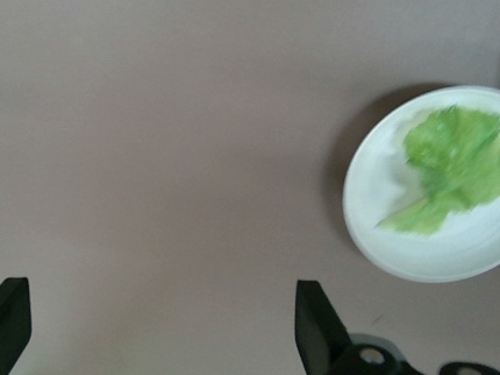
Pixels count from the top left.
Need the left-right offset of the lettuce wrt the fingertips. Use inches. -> 11.8 inches right
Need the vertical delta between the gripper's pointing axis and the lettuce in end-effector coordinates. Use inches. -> 0.3 inches up
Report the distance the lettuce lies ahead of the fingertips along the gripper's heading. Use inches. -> ~12.7 inches
